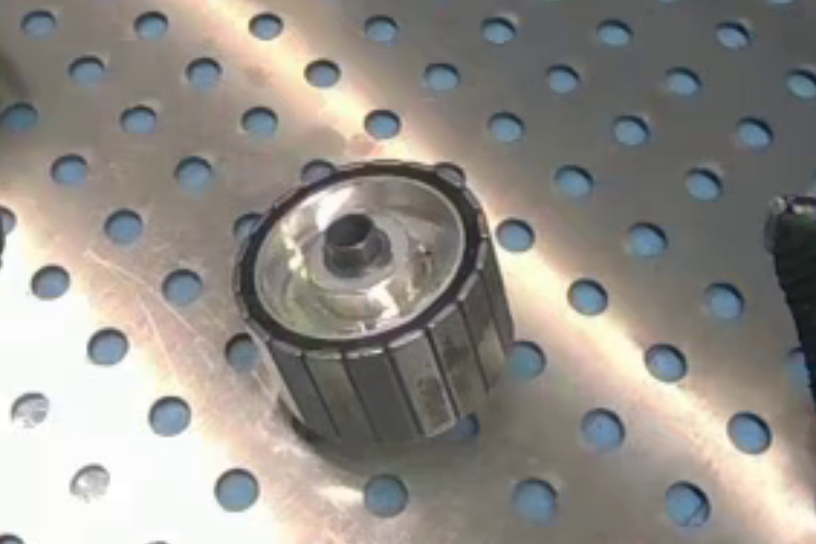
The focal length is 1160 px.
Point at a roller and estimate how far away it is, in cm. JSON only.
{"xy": [368, 299], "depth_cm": 16.5}
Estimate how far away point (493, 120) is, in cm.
22.2
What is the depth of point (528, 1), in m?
0.237
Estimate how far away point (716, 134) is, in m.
0.216
